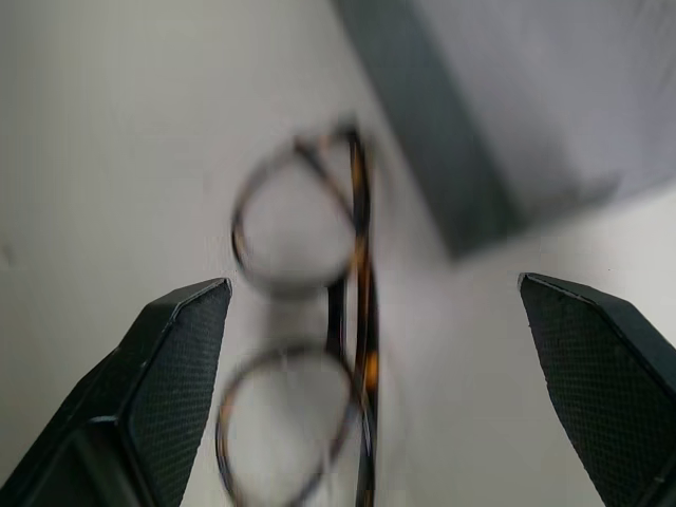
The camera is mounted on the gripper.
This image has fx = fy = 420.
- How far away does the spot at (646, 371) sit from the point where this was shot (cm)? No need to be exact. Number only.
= 6
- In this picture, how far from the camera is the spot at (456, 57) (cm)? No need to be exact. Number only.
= 17
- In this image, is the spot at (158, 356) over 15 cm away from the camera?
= No.
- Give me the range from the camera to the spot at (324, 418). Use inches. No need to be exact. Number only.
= 5
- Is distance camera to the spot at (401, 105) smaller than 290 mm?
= Yes.
